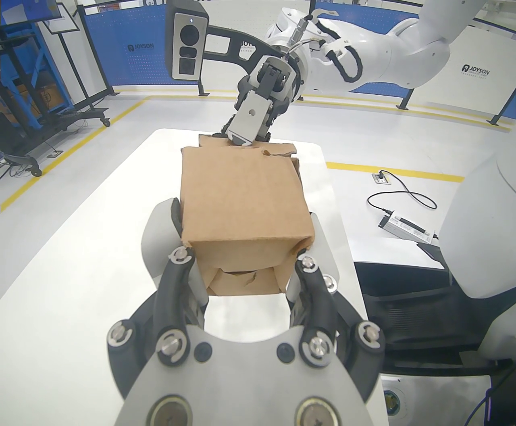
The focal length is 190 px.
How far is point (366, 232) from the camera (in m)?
1.16
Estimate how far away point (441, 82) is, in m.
2.30
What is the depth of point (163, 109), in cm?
247.6
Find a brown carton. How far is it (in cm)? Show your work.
Pixel: (248, 222)
Opposite edges: (182, 216), (309, 212)
Span in pixels = √((309 − 182)² + (216 − 212)²) = 127 px
Actual span ≈ 7.3 cm
Distance from the camera = focal length × actual span / span in pixels = 190 × 7.3 / 127 = 10.9 cm
